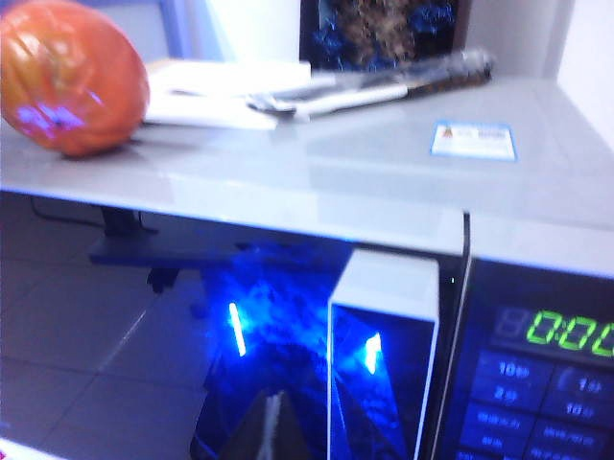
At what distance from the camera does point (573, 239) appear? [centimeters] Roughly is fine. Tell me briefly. Somewhere near 17 cm.
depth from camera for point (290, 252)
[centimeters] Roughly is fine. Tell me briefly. About 19 cm.
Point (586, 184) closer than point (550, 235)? No.
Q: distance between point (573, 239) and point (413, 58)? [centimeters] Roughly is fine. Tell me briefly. Best guess: 46 cm.
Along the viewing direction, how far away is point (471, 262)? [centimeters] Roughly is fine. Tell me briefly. It's roughly 16 cm from the lens.
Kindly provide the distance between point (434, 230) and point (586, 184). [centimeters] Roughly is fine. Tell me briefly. Around 9 cm.
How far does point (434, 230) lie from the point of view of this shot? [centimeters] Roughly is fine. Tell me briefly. 17 cm or so.
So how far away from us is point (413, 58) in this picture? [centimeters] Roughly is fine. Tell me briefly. Point (413, 58) sits about 57 cm away.
